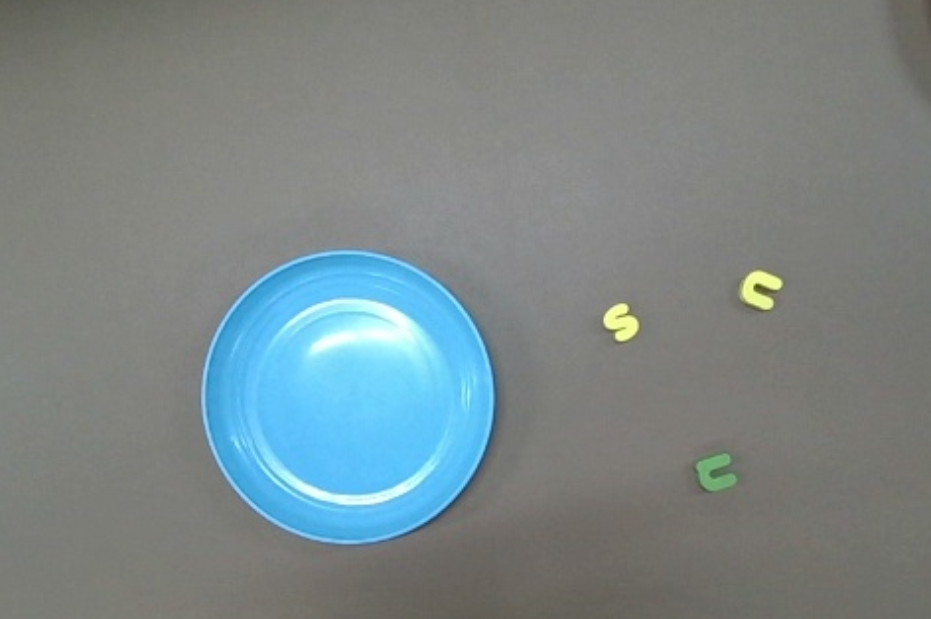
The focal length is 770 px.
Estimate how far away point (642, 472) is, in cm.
53.1
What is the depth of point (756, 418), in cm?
52.5
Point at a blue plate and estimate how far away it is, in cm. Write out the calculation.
Pixel: (348, 387)
Edge pixels: (349, 251), (349, 543)
Size in the image = 543 - 251 = 292 px
True size ~ 19.9 cm
Distance from the camera = focal length * true size / size in the image = 770 * 19.9 / 292 = 52.5 cm
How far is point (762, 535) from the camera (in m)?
0.528
